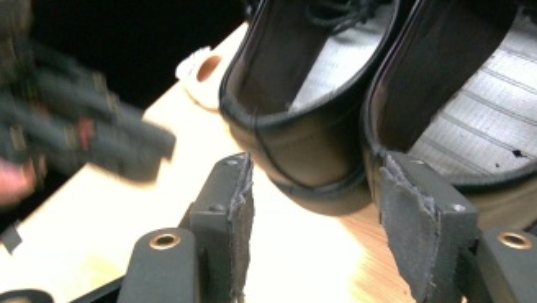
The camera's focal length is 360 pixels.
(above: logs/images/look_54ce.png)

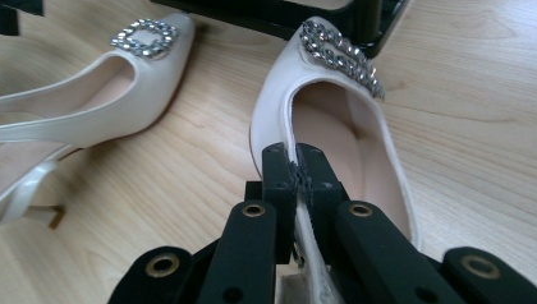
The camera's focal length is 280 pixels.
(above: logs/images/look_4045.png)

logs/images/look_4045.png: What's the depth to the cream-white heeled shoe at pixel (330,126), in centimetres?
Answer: 17.1 cm.
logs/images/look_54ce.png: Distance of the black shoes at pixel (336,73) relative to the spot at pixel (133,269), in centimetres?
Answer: 18.4 cm.
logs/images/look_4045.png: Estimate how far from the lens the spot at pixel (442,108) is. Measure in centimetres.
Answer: 17.8 cm.
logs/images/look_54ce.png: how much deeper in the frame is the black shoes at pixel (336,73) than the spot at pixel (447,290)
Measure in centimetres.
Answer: 14.6 cm.
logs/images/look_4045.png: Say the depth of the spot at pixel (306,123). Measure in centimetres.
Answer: 16.8 cm.
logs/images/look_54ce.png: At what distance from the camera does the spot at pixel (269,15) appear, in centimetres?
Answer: 20.5 cm.
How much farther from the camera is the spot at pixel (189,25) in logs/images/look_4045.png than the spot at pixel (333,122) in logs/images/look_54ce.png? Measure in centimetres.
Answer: 8.9 cm.
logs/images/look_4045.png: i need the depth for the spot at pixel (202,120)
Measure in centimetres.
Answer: 22.8 cm.
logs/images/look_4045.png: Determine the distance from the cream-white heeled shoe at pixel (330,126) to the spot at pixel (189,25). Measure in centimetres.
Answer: 16.0 cm.
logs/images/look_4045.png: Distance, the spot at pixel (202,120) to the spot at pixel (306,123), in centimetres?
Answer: 9.8 cm.
